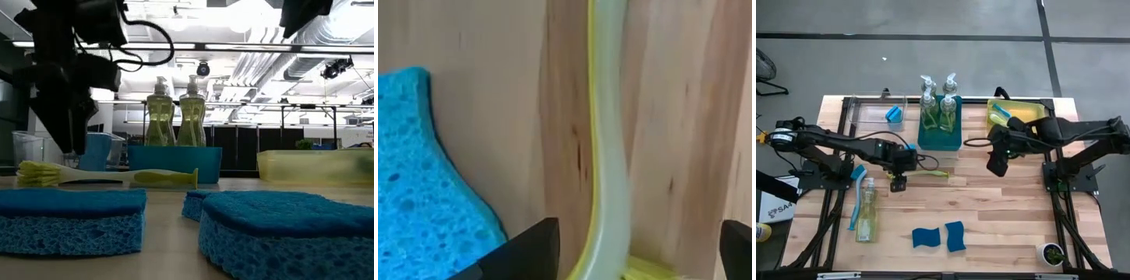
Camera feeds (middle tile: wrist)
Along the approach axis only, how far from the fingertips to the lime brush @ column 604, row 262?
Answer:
1.9 centimetres
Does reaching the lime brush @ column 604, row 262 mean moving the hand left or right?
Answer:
Left
